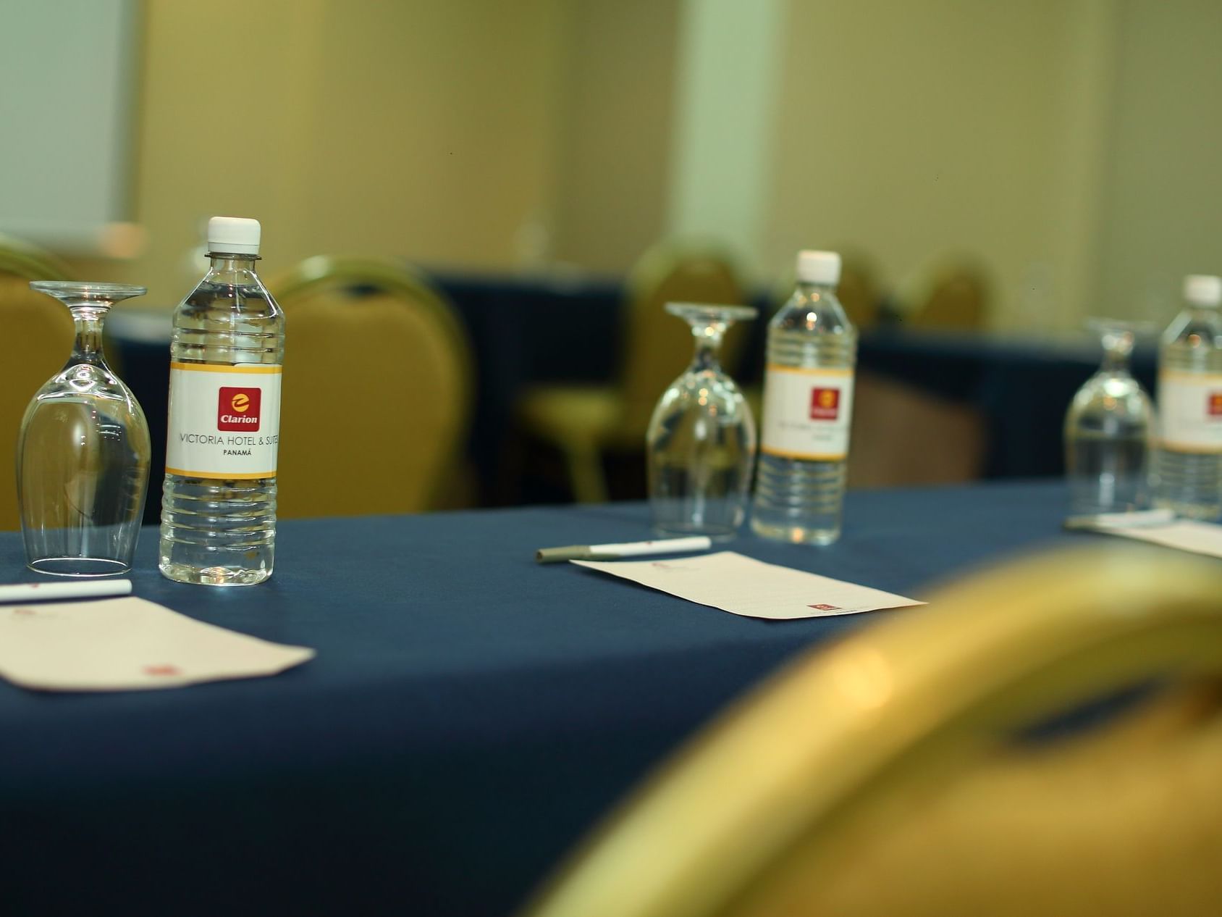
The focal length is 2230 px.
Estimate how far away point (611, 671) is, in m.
1.220
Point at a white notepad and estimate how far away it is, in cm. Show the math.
Position in the image: (751, 586)
Edge pixels: (572, 561), (924, 603)
Apparent span = sqrt((924 - 572)^2 + (603 - 561)^2) = 354 px
Actual span: about 22.7 cm
Depth = focal length * actual span / apparent span = 2230 * 22.7 / 354 = 143.0 cm
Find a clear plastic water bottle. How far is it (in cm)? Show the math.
Position in the image: (221, 419)
Edge pixels: (214, 584), (232, 216)
Apparent span = sqrt((232 - 214)^2 + (584 - 216)^2) = 368 px
Actual span: about 21.7 cm
Depth = focal length * actual span / apparent span = 2230 * 21.7 / 368 = 131.5 cm
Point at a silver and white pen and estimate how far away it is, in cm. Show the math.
Position in the image: (622, 549)
Edge pixels: (536, 556), (711, 543)
Apparent span = sqrt((711 - 536)^2 + (556 - 543)^2) = 175 px
Actual span: about 11.8 cm
Depth = focal length * actual span / apparent span = 2230 * 11.8 / 175 = 150.4 cm
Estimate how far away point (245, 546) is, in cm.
133.5
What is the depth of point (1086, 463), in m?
1.944
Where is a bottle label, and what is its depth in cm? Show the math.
Position in the image: (224, 421)
Edge pixels: (204, 477), (243, 363)
Apparent span = sqrt((243 - 204)^2 + (477 - 363)^2) = 120 px
Actual span: about 7.0 cm
Depth = focal length * actual span / apparent span = 2230 * 7.0 / 120 = 130.1 cm
